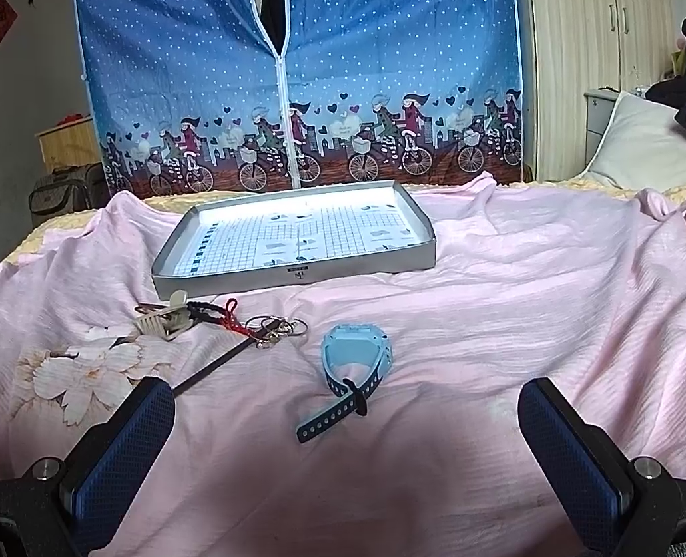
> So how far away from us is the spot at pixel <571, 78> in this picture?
It's roughly 111.8 centimetres from the lens.
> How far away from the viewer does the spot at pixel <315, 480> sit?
It's roughly 22.5 centimetres from the lens.
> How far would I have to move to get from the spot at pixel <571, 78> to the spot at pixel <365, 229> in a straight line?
I'd say 110.8 centimetres.
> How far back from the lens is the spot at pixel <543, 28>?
It's roughly 105.0 centimetres from the lens.
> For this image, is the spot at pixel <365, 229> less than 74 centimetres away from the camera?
yes
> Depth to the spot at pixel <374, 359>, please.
It's roughly 31.1 centimetres from the lens.
